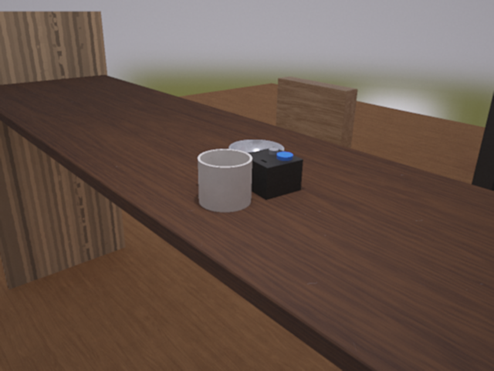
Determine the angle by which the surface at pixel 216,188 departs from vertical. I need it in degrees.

0

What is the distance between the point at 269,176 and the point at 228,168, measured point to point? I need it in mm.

95

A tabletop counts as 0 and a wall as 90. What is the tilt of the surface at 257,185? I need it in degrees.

90

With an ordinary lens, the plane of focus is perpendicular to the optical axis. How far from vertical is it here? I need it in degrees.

23

